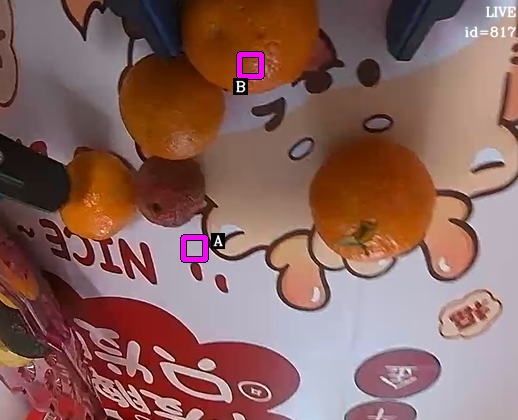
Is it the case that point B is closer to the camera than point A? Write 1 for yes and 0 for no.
1
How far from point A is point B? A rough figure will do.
They're about 116 millimetres apart.
